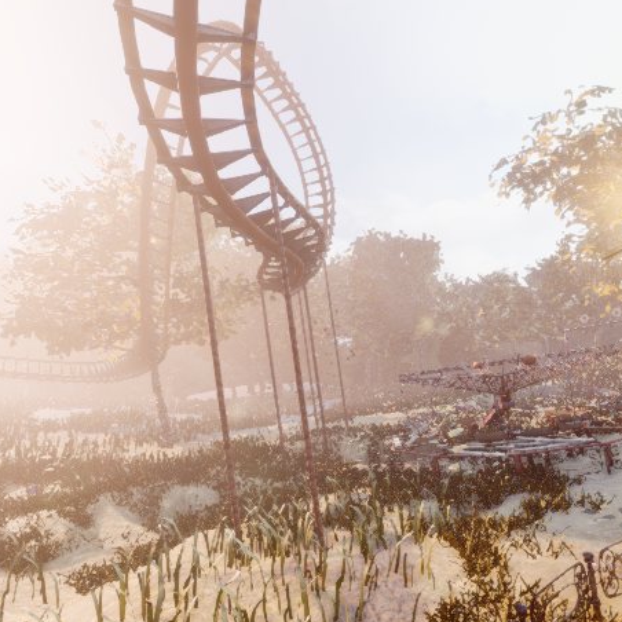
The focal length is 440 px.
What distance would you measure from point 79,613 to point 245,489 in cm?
981

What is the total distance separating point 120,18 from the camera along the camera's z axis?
28.1 ft

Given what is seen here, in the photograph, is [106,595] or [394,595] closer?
[394,595]

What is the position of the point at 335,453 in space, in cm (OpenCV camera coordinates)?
(145, 840, 2485)

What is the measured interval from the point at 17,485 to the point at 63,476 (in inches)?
73.1

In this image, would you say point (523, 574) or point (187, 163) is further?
point (187, 163)

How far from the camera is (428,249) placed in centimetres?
7781

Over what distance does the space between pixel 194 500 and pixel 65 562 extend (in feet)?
17.0

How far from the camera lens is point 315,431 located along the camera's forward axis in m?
28.9

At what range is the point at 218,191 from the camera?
10575 millimetres

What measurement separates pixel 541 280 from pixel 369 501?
6845cm

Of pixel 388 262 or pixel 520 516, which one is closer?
pixel 520 516

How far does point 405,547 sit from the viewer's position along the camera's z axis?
403 inches

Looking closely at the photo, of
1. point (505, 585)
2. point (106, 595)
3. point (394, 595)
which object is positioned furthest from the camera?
point (106, 595)

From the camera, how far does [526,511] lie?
1060cm

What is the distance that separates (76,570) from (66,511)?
3.10 m

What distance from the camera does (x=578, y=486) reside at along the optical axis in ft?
41.6

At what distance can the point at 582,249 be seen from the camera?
43.2 metres

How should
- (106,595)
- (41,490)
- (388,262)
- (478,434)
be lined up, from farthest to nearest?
(388,262), (41,490), (478,434), (106,595)

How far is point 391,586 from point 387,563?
1182mm

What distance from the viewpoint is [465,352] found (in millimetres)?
61432

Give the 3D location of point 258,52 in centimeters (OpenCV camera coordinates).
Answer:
(-284, -1439, 2726)

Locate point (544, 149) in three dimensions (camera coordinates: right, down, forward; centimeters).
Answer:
(2108, -1428, 3997)
